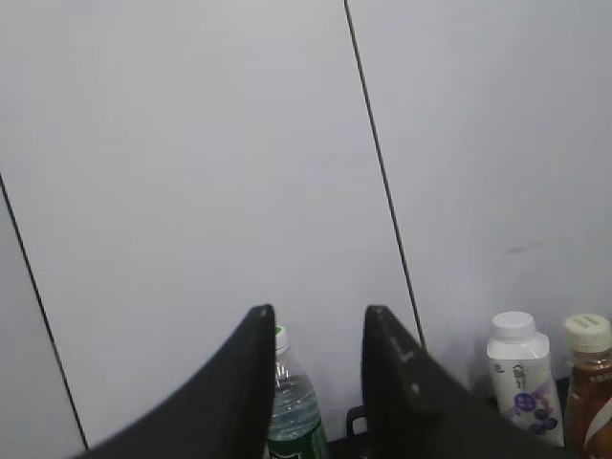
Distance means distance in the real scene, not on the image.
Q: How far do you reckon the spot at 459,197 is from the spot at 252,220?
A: 240 mm
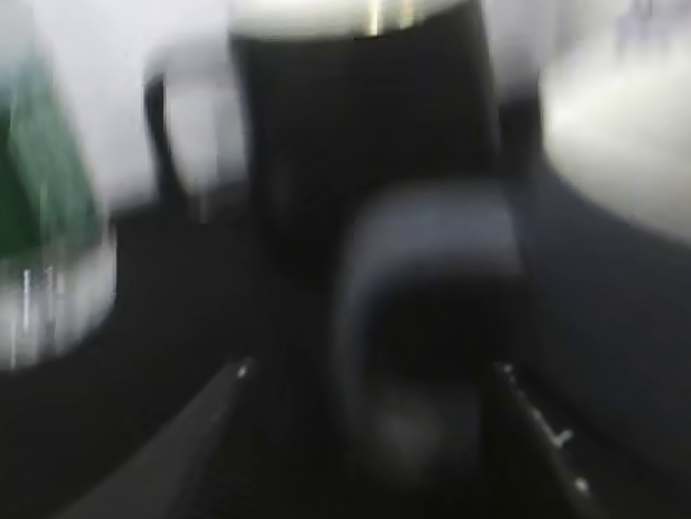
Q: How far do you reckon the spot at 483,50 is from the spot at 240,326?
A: 113 mm
